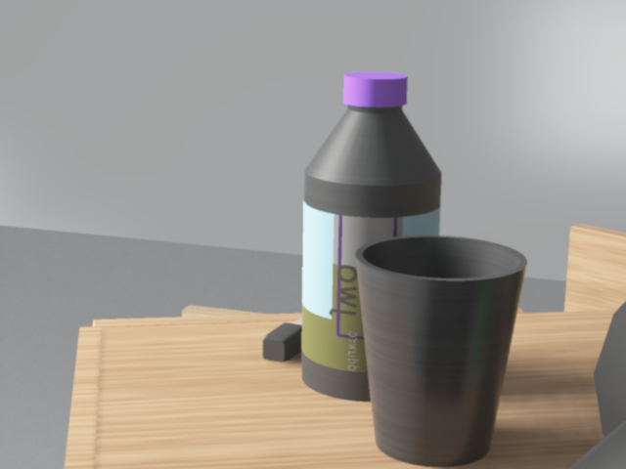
the plug seen at (283, 342) farther than the cup seen at (437, 343) by	134mm.
closest to lens, the bottle seen at (352, 211) or the point at (264, 309)	The bottle seen at (352, 211).
depth of the point at (625, 330)	388mm.
the point at (551, 407) range from camera	560mm.
